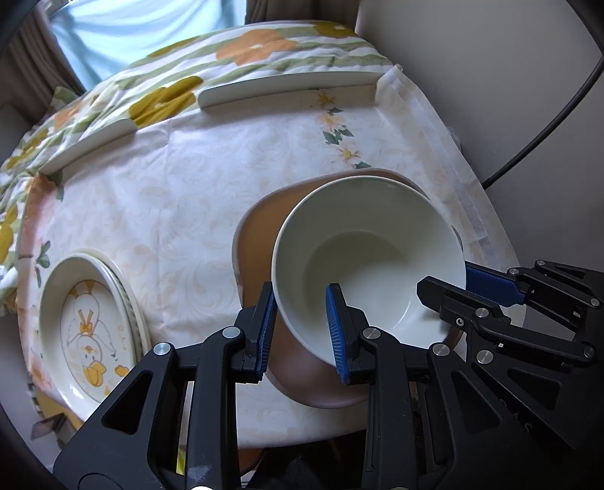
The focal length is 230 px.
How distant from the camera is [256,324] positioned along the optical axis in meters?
0.084

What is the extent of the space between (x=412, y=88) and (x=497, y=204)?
51.6 centimetres

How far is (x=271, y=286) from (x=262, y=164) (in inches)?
6.83

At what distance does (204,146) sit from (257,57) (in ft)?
2.081

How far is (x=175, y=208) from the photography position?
0.222 metres

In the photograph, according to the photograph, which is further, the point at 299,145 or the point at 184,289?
the point at 299,145

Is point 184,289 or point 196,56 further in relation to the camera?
point 196,56

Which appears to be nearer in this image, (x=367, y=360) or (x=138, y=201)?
(x=367, y=360)

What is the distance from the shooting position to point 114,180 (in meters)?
0.232

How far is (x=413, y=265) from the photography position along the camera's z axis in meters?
0.139

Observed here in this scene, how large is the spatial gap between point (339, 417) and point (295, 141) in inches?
11.48

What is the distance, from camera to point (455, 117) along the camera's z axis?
0.572m

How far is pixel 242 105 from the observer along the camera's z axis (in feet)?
0.897

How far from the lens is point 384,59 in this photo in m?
0.665

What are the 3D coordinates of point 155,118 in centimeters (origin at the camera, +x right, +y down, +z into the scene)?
(-43.7, -34.0, 52.5)

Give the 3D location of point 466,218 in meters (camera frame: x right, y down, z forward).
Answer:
(0.172, -0.015, 0.201)

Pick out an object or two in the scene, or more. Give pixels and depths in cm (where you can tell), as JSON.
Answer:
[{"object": "cream bowl", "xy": [370, 256], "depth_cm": 14.7}, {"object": "black cable", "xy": [552, 127]}, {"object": "pale floral tablecloth", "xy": [189, 196], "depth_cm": 22.8}, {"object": "pink-brown handled dish", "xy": [257, 234], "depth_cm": 14.7}]

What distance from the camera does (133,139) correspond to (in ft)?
0.826
